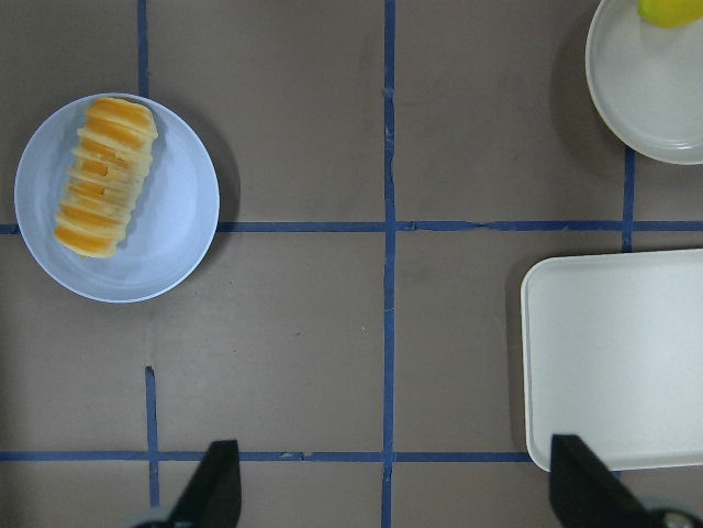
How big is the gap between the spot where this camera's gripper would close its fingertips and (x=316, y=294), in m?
0.366

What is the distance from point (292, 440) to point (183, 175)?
29.3 cm

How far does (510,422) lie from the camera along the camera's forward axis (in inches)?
20.87

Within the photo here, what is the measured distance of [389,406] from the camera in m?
0.530

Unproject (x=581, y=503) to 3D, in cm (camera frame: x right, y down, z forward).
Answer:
(5.6, 5.9, 12.5)

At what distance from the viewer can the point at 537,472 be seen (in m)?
0.534

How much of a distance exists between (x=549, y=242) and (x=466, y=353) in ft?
0.461

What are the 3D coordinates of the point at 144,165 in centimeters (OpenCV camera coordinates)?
(-20.0, -9.4, 48.9)

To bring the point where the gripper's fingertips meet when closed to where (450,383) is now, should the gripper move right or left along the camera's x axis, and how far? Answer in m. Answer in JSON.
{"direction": "right", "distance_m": 0.088}

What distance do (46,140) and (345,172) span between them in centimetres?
29.0

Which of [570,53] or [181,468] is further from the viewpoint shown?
[181,468]

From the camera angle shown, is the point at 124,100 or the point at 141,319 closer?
the point at 124,100

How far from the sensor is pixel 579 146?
1.664 ft

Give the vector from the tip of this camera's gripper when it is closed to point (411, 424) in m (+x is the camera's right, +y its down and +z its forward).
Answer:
(0.048, 0.109, 0.371)

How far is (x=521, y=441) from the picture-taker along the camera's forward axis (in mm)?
532

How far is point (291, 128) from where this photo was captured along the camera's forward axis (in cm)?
50.9

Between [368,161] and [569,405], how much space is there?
32.3cm

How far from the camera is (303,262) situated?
0.519 metres

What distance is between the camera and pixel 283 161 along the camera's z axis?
1.678ft

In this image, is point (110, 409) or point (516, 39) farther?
point (110, 409)

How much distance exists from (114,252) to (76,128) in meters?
0.127

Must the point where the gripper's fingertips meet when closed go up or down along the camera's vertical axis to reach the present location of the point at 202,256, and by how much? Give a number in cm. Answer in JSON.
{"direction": "up", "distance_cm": 6.5}

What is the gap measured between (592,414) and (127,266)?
49.8cm

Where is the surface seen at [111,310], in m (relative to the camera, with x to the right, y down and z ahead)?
(-0.250, 0.048, 0.526)

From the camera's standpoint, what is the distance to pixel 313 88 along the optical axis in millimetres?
505
